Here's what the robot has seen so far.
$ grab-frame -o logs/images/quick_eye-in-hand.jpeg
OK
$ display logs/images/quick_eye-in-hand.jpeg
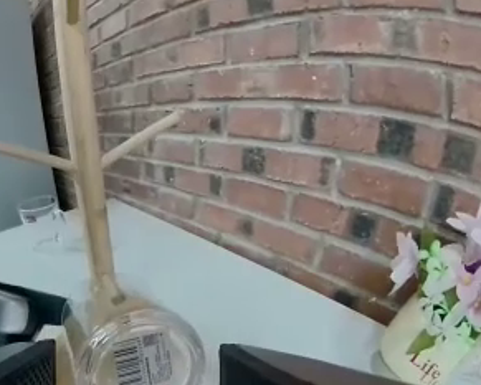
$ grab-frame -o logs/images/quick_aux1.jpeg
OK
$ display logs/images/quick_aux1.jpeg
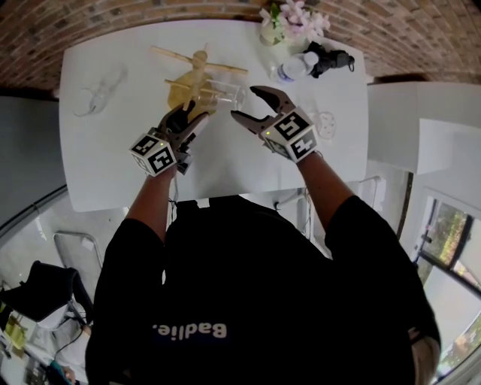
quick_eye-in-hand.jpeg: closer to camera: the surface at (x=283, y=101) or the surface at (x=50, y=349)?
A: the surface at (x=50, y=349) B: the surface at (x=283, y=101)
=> A
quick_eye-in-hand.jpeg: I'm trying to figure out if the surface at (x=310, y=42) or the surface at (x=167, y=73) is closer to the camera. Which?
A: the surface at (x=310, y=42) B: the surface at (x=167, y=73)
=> A
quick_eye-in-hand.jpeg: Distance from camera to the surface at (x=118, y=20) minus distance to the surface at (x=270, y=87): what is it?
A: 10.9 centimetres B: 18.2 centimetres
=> A
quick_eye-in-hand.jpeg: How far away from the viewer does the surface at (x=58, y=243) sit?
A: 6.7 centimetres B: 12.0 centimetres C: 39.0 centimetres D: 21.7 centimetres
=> C
